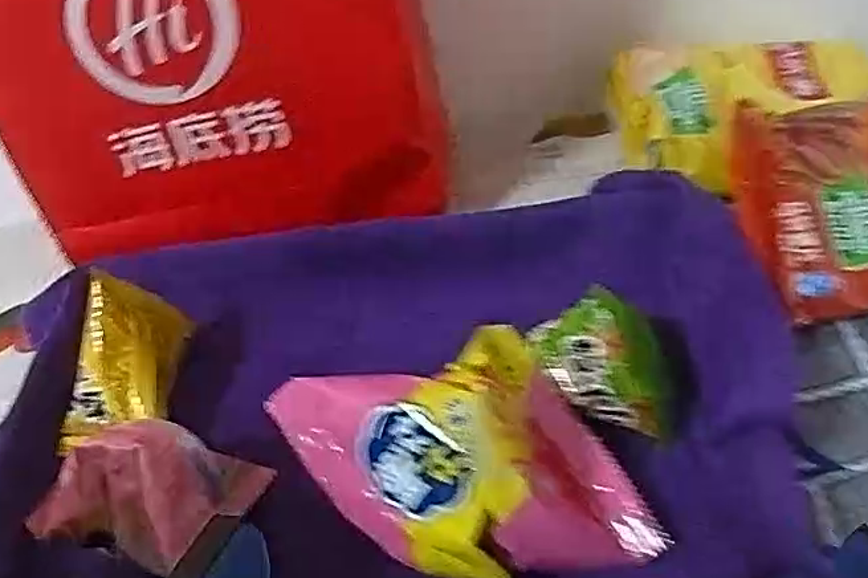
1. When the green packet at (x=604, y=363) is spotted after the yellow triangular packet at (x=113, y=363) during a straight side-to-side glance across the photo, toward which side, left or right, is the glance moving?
right
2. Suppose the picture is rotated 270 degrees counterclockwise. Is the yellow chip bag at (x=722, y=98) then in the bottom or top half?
bottom
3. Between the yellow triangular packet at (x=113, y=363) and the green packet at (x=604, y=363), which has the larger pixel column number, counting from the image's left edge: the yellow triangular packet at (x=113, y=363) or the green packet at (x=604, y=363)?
the green packet
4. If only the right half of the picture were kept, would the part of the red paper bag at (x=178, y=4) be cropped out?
yes
